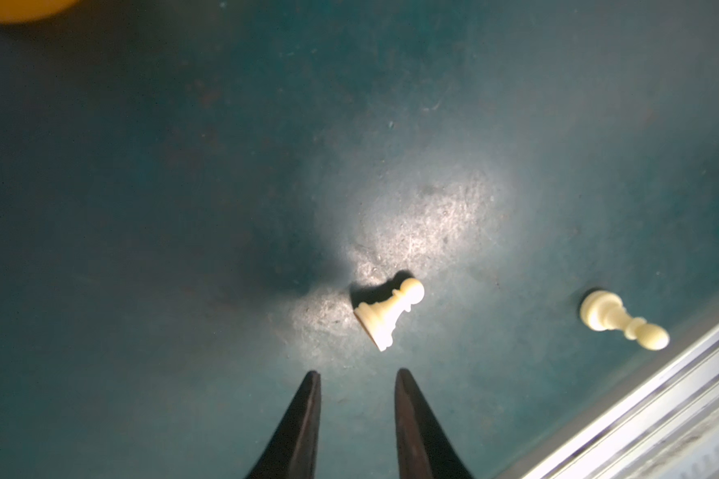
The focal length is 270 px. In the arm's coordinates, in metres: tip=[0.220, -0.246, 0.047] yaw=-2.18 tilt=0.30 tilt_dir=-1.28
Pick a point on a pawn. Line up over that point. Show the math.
Pawn: at (390, 313)
Going straight down, the gripper lands at: (343, 331)
Offset right in the picture ≈ 0.020 m
Offset up in the picture ≈ 0.012 m
Picture right, in the arm's axes = (cos(yaw), sin(yaw)) = (cos(-2.18), sin(-2.18)) = (-0.572, -0.820)
Picture up, in the arm's axes = (-sin(yaw), cos(yaw)) = (0.820, -0.572)
Move = offset right · picture right + offset up · picture up = 0.020 · (-0.572, -0.820) + 0.012 · (0.820, -0.572) = (-0.002, -0.023) m
Target = tip + move = (0.220, -0.246) + (-0.002, -0.023) = (0.218, -0.269) m
Distance to move = √((-0.002)² + (-0.023)²) = 0.023 m
Already lined up (within 0.02 m)? 0.023 ≥ 0.02, so no
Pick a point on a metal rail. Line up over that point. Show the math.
Metal rail: at (645, 401)
Going straight down, the gripper lands at: (343, 331)
Offset right in the picture ≈ 0.202 m
Offset up in the picture ≈ -0.071 m
Picture right, in the arm's axes = (cos(yaw), sin(yaw)) = (cos(-2.18), sin(-2.18)) = (-0.572, -0.820)
Picture up, in the arm's axes = (-sin(yaw), cos(yaw)) = (0.820, -0.572)
Move = offset right · picture right + offset up · picture up = 0.202 · (-0.572, -0.820) + (-0.071) · (0.820, -0.572) = (-0.174, -0.125) m
Target = tip + move = (0.220, -0.246) + (-0.174, -0.125) = (0.046, -0.371) m
Distance to move = √((-0.174)² + (-0.125)²) = 0.214 m
Already lined up (within 0.02 m)? 0.214 ≥ 0.02, so no
